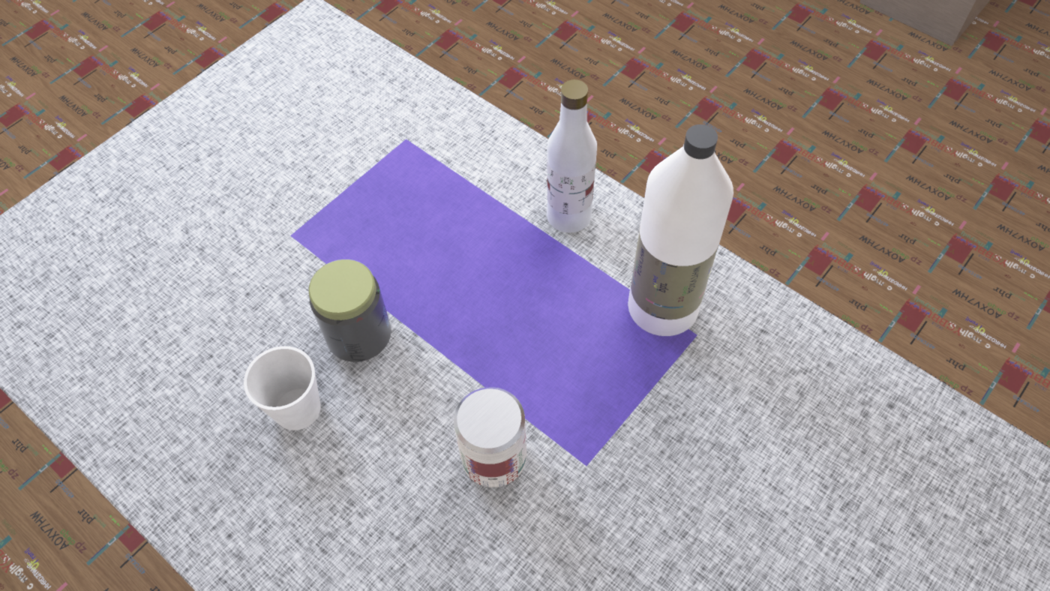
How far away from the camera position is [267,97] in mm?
1292

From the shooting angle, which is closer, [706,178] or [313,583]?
[706,178]

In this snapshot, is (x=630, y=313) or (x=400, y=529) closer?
(x=400, y=529)

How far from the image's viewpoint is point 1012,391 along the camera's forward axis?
6.102 feet

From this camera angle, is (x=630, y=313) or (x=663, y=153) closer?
(x=630, y=313)

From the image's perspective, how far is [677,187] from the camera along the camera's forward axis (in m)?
0.857

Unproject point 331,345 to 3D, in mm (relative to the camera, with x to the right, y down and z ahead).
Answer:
(-228, 59, 1030)

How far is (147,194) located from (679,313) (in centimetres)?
74.0

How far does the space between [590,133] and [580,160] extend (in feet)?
0.110

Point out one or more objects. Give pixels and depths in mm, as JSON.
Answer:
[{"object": "jar", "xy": [349, 310], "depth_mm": 962}, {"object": "bottle", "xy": [679, 235], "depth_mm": 890}]

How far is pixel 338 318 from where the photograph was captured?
96.8 centimetres

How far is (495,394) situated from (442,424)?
0.424ft

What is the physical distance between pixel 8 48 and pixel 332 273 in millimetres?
2051

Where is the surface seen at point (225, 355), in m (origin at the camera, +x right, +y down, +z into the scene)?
(-0.366, 0.074, 1.065)

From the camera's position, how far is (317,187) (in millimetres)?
1200

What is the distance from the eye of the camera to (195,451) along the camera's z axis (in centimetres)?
100.0

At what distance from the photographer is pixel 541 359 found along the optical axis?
3.457 ft

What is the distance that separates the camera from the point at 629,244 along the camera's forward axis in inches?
44.90
